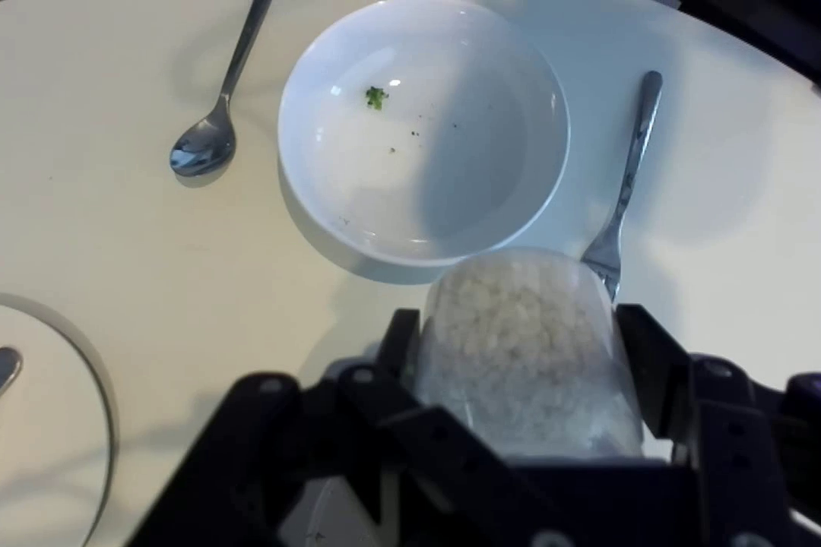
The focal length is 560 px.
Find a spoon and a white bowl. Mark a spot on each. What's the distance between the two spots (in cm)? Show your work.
Spoon: at (201, 153), depth ~ 37.7 cm
White bowl: at (424, 175), depth ~ 38.3 cm
Offset across the image ~ 15.1 cm
Depth offset = 38.3 - 37.7 = 0.6 cm
Straight-line distance = sqrt(offset across the image**2 + depth offset**2) = sqrt(15.1**2 + 0.6**2) = 15.1 cm
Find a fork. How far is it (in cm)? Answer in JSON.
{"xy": [603, 253], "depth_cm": 37.5}
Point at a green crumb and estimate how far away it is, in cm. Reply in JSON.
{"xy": [373, 93], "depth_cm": 39.0}
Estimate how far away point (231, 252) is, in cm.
38.0
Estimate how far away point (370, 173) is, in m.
0.382
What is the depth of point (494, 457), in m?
0.089
